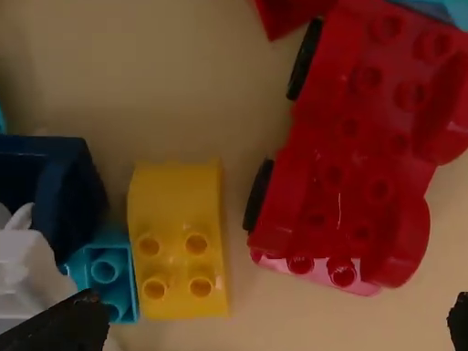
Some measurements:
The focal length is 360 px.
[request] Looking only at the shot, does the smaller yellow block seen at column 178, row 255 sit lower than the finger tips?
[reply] no
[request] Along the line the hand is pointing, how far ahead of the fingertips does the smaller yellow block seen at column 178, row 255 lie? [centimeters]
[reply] 3.0 cm
